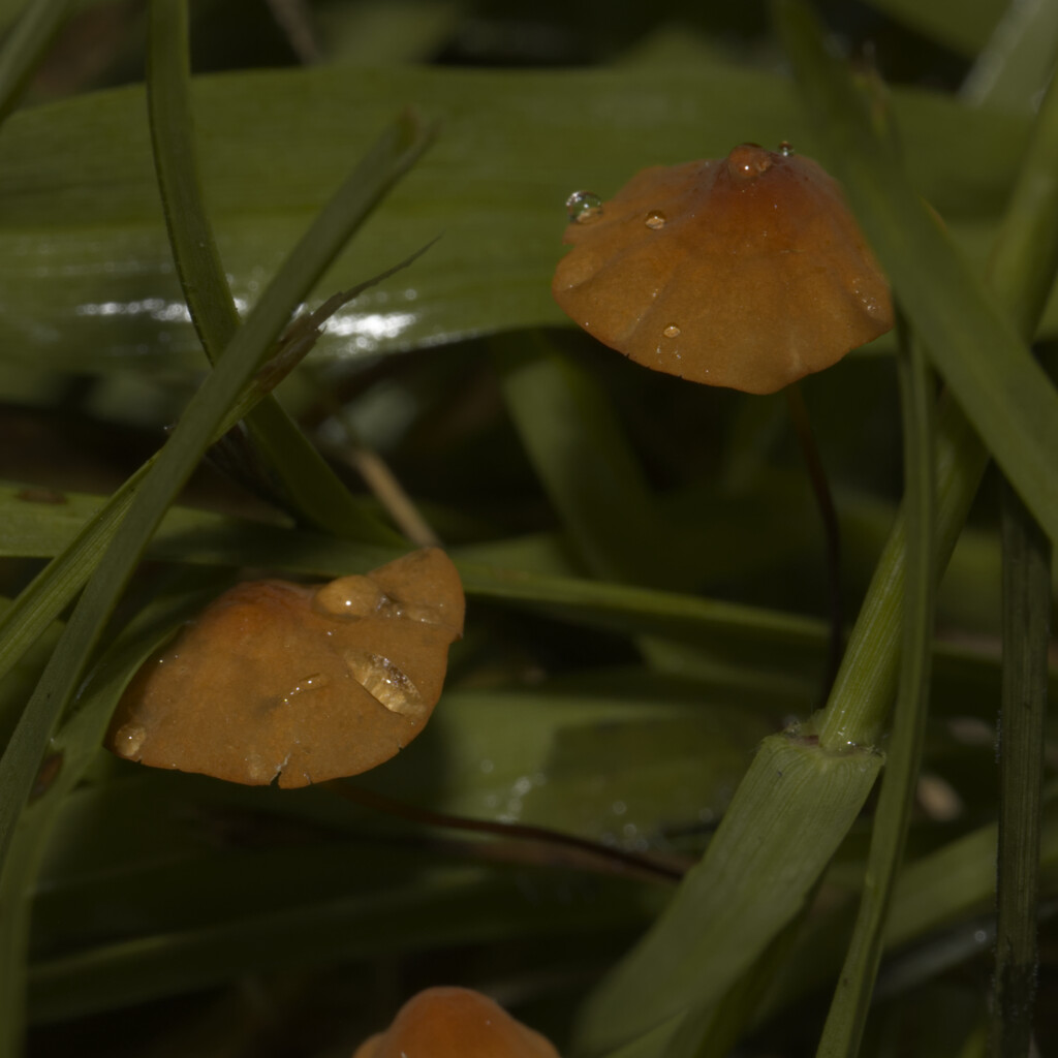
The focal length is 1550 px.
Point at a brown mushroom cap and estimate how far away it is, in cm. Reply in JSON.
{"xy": [297, 675], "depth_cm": 5.0}
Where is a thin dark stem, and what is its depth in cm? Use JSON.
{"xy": [509, 833], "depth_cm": 6.3}
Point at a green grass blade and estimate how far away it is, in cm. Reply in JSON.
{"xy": [1020, 770], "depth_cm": 5.0}
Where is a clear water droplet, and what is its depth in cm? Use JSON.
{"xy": [385, 684], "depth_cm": 5.0}
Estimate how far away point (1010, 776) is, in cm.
5.0
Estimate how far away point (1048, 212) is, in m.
0.051
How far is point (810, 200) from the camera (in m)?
0.054
